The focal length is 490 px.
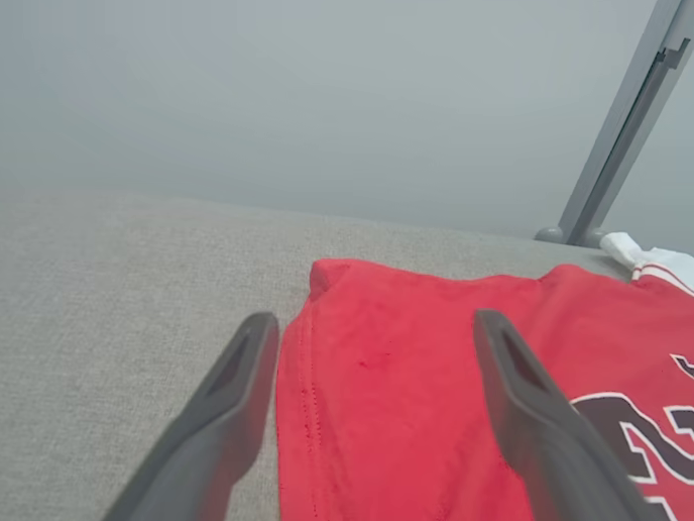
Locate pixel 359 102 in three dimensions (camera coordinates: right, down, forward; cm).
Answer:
(1.7, -18.8, 59.7)

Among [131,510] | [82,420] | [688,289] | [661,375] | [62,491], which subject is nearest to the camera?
[131,510]

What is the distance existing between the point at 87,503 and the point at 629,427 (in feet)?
0.73

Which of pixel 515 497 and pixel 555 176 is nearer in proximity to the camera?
pixel 515 497

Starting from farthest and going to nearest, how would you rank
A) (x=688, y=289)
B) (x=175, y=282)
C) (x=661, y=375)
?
(x=688, y=289) → (x=175, y=282) → (x=661, y=375)

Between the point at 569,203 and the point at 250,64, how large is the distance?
0.45 m

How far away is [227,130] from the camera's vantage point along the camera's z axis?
61.4cm

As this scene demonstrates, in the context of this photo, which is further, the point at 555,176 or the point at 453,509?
the point at 555,176

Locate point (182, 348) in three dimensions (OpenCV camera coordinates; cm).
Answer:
(-7.8, 4.2, 24.0)

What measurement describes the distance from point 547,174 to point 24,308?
23.57 inches

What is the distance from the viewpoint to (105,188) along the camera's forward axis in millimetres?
648

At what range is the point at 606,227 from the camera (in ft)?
2.31

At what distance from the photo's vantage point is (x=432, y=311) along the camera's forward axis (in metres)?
0.28

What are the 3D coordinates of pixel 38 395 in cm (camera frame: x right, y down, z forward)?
(-12.9, 5.7, 21.1)

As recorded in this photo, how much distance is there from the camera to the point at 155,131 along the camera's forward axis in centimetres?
61.3

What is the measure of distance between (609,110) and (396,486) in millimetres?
589

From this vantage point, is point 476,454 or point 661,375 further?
point 661,375

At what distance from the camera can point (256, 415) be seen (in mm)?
87

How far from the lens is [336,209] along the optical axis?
2.208 ft

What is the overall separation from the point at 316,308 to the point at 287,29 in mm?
411

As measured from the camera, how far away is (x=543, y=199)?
0.67 metres

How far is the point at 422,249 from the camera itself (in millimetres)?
356

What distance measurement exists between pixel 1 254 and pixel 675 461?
14.46 inches
